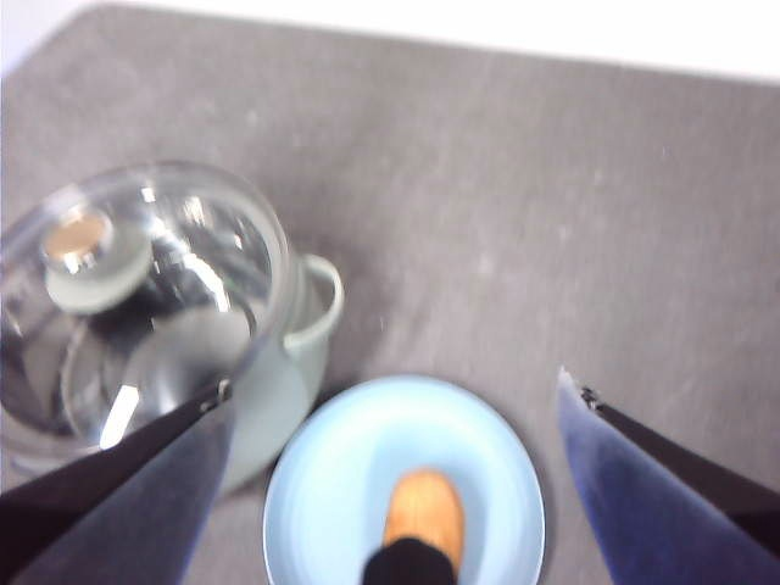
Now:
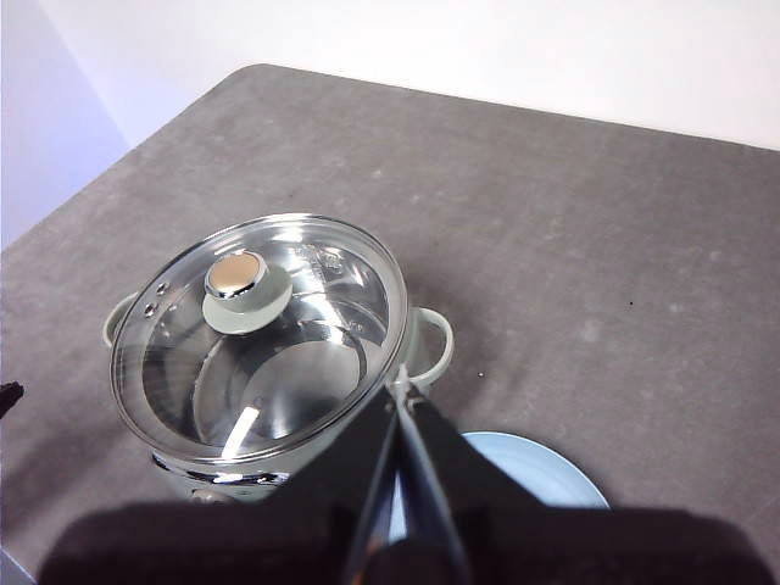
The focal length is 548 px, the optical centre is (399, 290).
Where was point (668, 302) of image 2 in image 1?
[558, 227]
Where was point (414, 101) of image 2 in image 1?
[286, 35]
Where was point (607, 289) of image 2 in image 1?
[499, 220]
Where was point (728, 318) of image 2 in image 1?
[614, 237]
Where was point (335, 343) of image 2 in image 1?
[219, 308]
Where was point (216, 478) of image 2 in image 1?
hidden
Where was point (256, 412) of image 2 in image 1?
[138, 393]
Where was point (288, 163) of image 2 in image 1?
[148, 113]
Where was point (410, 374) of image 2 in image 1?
[298, 331]
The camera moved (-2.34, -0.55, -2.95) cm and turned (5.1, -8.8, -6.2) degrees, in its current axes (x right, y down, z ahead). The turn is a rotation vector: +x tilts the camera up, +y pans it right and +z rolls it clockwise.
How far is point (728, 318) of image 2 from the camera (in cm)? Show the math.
Match in image 1: (614, 237)
Lens distortion: small
With the camera's turn undone = (614, 237) rotated by (-5.1, 8.8, 6.2) degrees = (720, 314)
Disparity in x = 720 - 728 = -8 px, too small to triangulate
Depth ~ 52.1 cm
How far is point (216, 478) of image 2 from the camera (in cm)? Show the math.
Match in image 1: hidden, so can't triangulate
Depth ~ 39.8 cm
